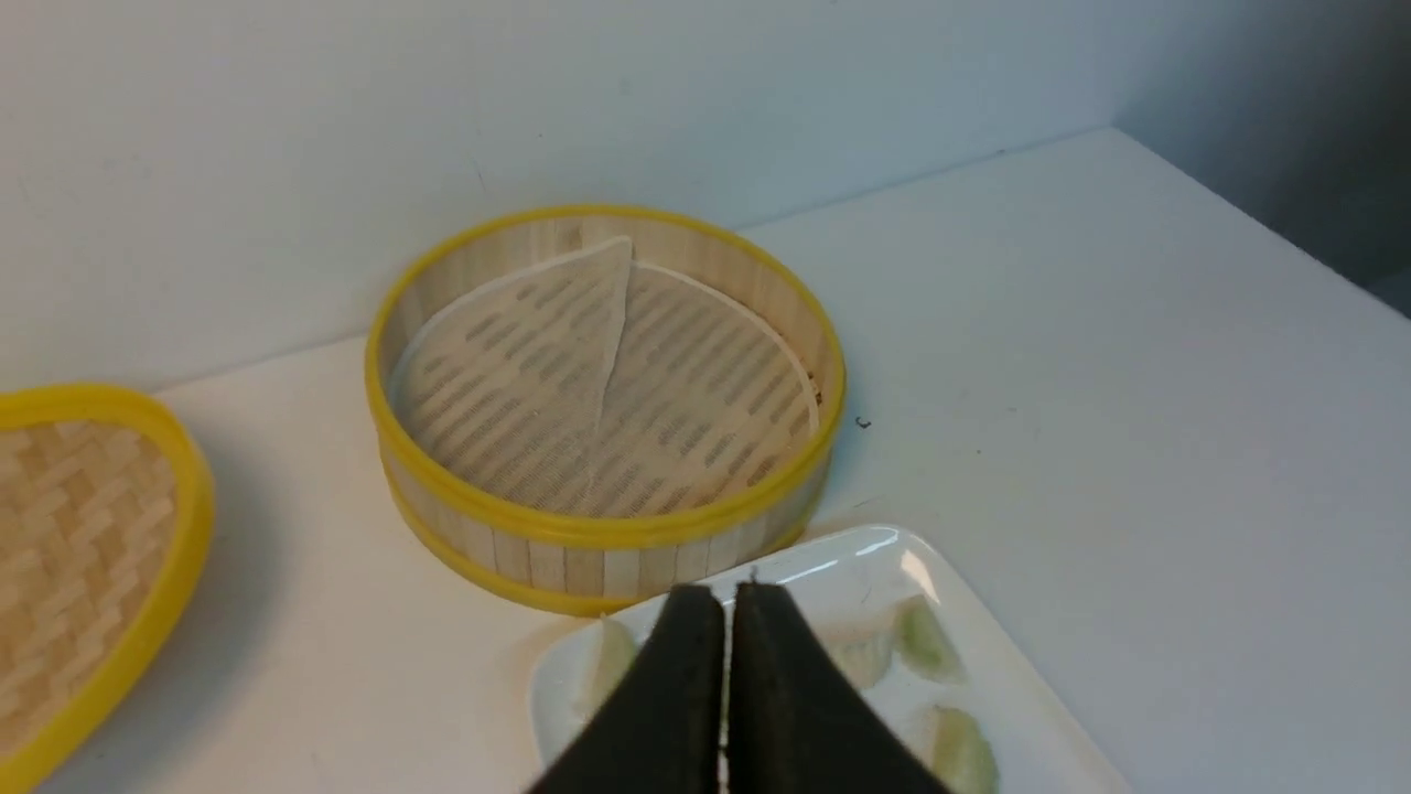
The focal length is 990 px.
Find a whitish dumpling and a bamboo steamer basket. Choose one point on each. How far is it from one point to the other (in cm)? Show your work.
Whitish dumpling: pixel (923, 643), depth ≈ 49.6 cm
Bamboo steamer basket: pixel (575, 558), depth ≈ 46.6 cm
Difference across the image ≈ 17.5 cm
Depth difference = 49.6 - 46.6 = 3.0 cm
Total distance = √(difference across the image² + depth difference²) = √(17.5² + 3.0²) = 17.8 cm
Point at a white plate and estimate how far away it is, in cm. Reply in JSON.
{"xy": [864, 566], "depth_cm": 52.6}
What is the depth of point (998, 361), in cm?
67.4
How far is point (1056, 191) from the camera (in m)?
0.835
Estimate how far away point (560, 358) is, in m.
0.585
